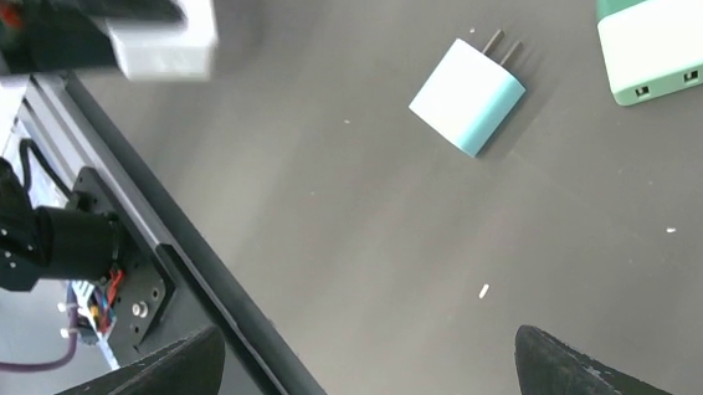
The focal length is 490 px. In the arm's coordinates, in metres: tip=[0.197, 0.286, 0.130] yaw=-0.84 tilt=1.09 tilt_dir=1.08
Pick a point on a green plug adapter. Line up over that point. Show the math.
Green plug adapter: at (656, 18)
Spot straight below the gripper: (501, 332)
Offset right in the image ≈ 0.080 m
Offset up in the image ≈ 0.126 m
Image right, in the arm's axes = (cos(yaw), sin(yaw)) = (cos(-0.84), sin(-0.84)) = (0.667, -0.745)
Image up, in the arm's axes = (-sin(yaw), cos(yaw)) = (0.745, 0.667)
Move = offset right · image right + offset up · image up = 0.080 · (0.667, -0.745) + 0.126 · (0.745, 0.667) = (0.147, 0.024) m
Goal = tip + move = (0.197, 0.286) + (0.147, 0.024) = (0.344, 0.310) m
Distance to move = √(0.147² + 0.024²) = 0.149 m
Already lined up (within 0.02 m)? 0.149 ≥ 0.02, so no
